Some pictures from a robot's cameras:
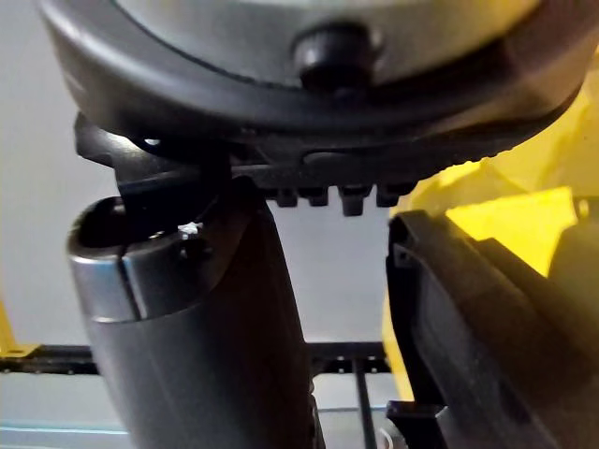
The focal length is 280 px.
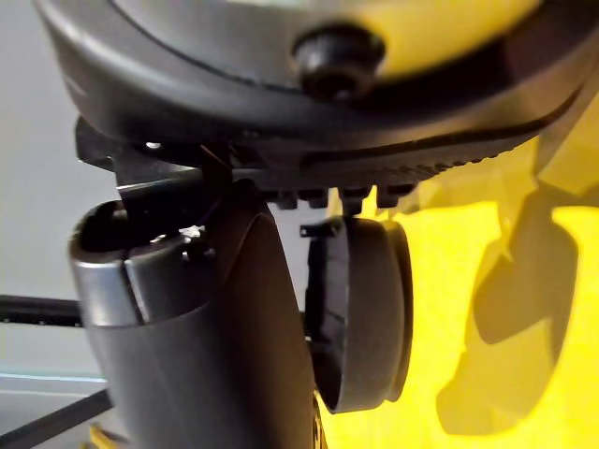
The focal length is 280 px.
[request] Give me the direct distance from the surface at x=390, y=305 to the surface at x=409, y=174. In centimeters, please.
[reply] 11.9 cm
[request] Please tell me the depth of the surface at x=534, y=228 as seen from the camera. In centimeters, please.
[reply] 9.8 cm
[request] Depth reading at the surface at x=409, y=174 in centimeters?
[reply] 8.7 cm
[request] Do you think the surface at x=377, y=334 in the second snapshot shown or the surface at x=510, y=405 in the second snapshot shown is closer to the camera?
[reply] the surface at x=510, y=405 in the second snapshot shown
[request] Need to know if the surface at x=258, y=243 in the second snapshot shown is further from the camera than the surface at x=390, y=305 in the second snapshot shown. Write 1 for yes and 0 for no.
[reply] 0
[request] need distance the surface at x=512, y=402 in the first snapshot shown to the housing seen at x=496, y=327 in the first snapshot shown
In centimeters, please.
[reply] 2.4 cm
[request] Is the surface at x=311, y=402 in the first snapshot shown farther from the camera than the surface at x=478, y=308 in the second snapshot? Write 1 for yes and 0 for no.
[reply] 0
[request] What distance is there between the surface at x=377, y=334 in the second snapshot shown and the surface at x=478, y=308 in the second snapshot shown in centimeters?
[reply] 7.4 cm
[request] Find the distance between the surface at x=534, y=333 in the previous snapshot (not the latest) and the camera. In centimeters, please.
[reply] 9.3 cm
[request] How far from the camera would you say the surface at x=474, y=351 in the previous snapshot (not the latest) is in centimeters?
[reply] 10.7 cm
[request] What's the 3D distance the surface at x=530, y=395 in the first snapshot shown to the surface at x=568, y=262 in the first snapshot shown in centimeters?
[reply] 5.1 cm
